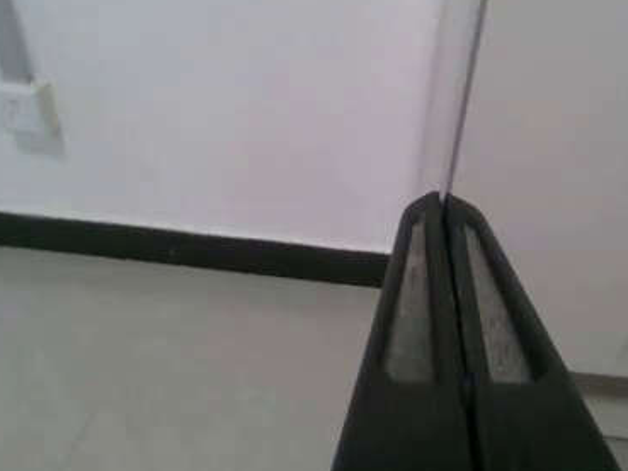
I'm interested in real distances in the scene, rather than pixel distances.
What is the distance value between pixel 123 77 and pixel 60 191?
0.579 ft

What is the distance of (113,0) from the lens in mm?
560

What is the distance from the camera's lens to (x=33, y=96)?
2.001ft

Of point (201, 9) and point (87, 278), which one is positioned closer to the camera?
point (201, 9)

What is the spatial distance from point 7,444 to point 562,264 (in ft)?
1.762

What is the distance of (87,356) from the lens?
635mm

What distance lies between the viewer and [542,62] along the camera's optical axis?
1.057 feet

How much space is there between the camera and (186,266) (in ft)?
2.353

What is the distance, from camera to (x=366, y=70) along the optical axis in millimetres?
552

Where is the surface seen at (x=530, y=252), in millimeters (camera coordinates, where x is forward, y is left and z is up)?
(409, -167, -13)

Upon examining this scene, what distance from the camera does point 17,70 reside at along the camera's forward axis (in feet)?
1.990

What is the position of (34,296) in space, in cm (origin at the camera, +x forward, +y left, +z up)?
(69.5, 32.2, -7.1)

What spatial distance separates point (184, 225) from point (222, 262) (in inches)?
2.48

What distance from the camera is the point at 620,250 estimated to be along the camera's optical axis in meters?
0.396

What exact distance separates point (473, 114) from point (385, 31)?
0.714 ft

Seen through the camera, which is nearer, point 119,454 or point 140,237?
point 119,454
